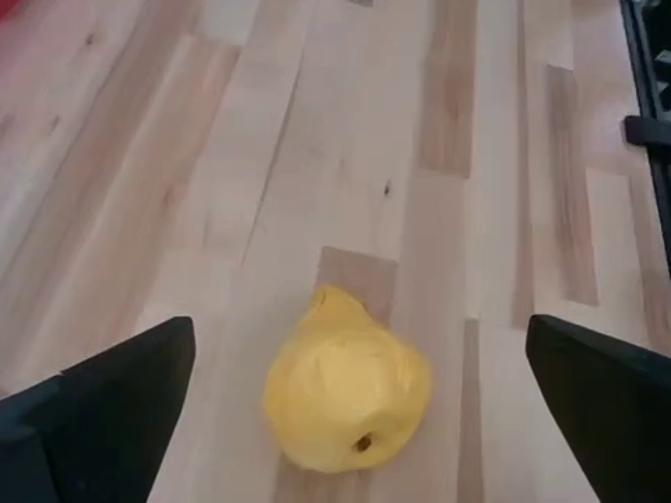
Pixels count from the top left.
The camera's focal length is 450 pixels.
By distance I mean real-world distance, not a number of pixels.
### how far apart pixel x=559, y=393 and pixel x=266, y=333
Tell me briefly.
About 17 centimeters apart.

### how far apart pixel x=325, y=359 and pixel x=597, y=90
Tell me briefly.
About 34 centimeters apart.

### how far apart pixel x=162, y=101 and pixel x=113, y=425
Tell me briefly.
About 27 centimeters apart.

### How far into the scene is pixel x=162, y=101, counting from the camera? Tell me briefly.
Estimated at 30 centimeters.

### Quick one: depth of pixel x=266, y=333? Tell me briefly.
It's roughly 24 centimeters from the lens.

### Depth-wise, pixel x=325, y=359 or pixel x=510, y=151: which comes first? Tell me briefly.
Pixel x=325, y=359, it seems.

